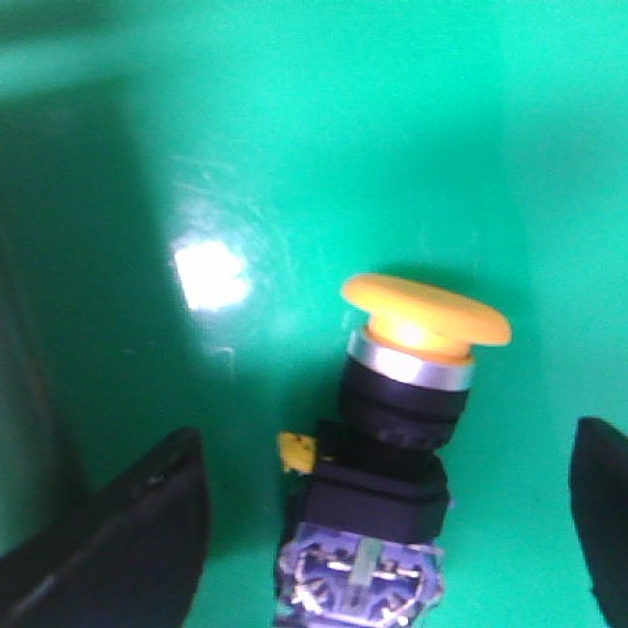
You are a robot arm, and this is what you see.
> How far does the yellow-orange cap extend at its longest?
3.1 centimetres
